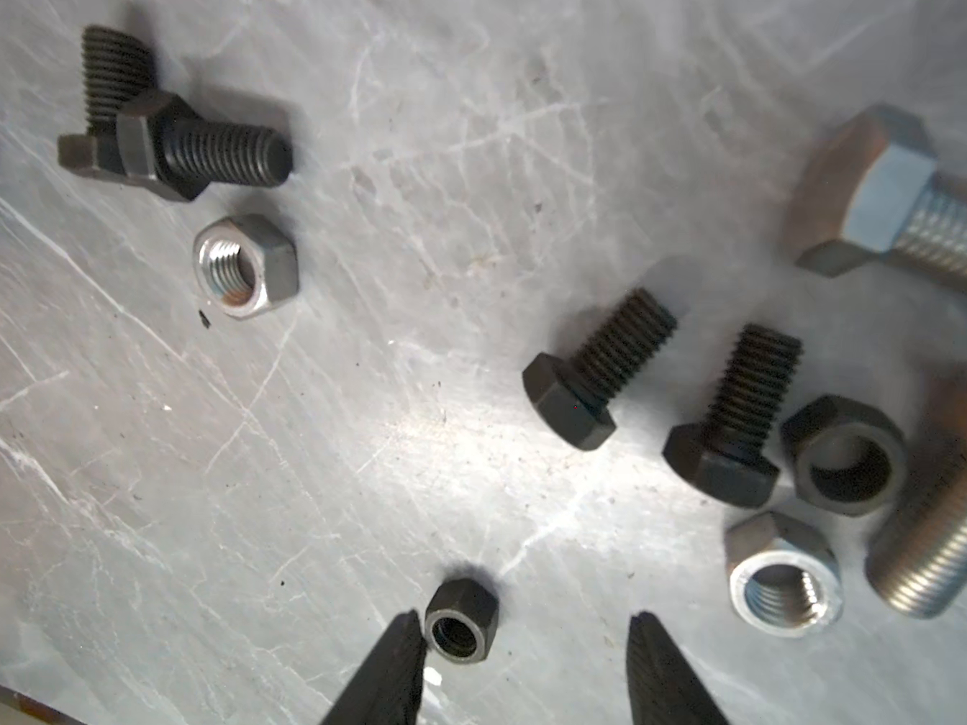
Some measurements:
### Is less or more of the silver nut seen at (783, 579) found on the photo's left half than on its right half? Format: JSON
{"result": "less"}

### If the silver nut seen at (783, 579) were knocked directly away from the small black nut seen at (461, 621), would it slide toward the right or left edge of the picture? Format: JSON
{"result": "right"}

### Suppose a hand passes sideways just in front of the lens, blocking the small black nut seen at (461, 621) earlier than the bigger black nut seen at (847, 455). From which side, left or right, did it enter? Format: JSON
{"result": "left"}

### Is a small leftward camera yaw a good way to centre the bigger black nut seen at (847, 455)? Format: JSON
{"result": "no"}

